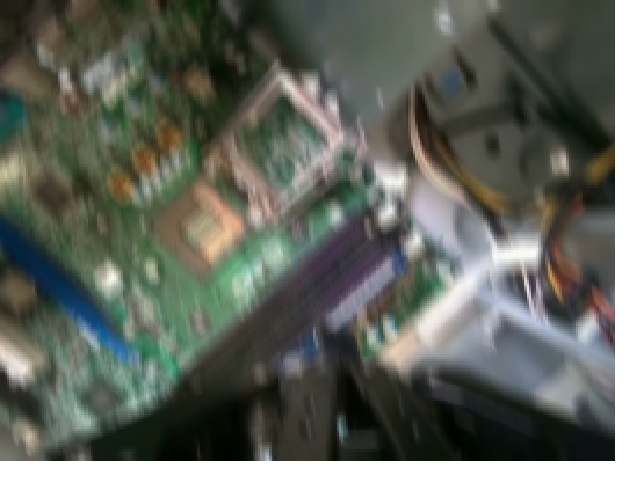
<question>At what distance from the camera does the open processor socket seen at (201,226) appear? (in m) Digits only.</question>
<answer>0.207</answer>
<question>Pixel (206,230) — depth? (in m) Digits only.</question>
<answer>0.207</answer>
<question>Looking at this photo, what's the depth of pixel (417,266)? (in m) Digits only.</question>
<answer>0.213</answer>
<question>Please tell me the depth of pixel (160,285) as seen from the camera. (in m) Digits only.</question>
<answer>0.209</answer>
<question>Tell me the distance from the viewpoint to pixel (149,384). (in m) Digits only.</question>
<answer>0.214</answer>
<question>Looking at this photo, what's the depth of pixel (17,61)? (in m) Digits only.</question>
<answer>0.169</answer>
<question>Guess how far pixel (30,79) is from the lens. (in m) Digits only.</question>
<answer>0.185</answer>
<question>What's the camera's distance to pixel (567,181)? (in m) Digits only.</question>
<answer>0.188</answer>
